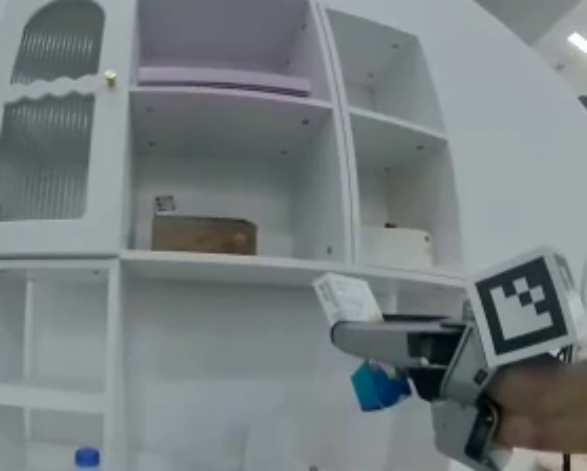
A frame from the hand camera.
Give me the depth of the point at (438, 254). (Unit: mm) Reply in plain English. It's roughly 789 mm from the lens.
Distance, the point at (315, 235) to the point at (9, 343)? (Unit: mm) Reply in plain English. Around 702 mm, point to point.
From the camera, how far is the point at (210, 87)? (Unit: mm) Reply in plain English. About 598 mm from the camera.
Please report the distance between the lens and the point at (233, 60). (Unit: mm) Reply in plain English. Roughly 915 mm from the viewpoint.
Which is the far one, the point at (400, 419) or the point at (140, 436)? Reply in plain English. The more distant is the point at (400, 419).
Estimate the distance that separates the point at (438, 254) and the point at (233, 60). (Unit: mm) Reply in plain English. Approximately 725 mm.
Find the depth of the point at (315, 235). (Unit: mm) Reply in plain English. The camera is 724 mm from the point at (315, 235).
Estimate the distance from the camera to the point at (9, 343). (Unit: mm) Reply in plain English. About 442 mm.
